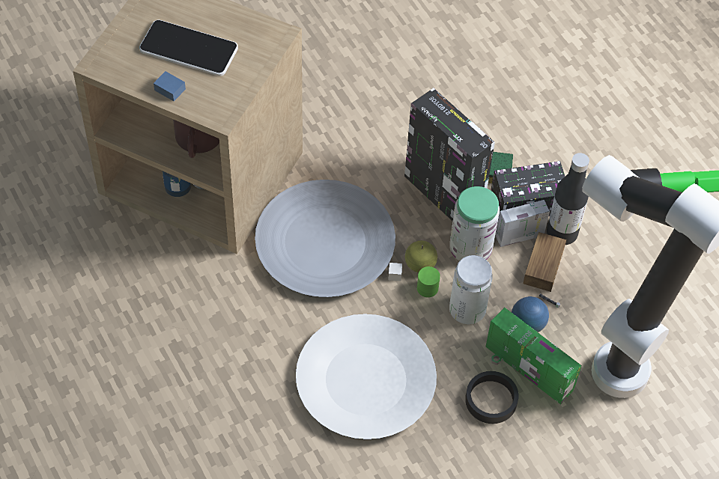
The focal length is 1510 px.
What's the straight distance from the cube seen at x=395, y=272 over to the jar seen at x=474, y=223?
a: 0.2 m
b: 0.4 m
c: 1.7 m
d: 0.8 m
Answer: a
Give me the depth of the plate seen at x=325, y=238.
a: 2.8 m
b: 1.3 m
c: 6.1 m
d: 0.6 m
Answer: a
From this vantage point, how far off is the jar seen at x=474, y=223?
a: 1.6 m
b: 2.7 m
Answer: b
